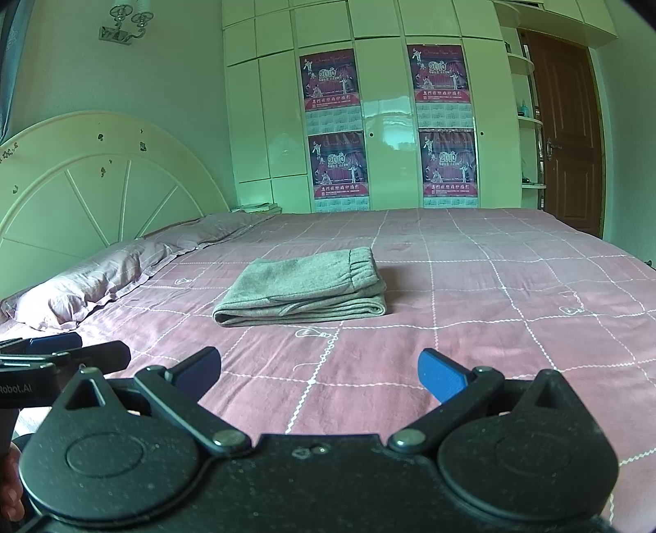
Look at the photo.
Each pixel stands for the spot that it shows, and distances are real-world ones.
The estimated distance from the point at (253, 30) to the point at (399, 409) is 2.52 m.
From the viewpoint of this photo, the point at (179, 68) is 1.44 m away.
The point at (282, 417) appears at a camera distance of 0.32 m.
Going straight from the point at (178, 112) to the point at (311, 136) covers 0.91 m.
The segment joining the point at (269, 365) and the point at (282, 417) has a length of 0.11 m.
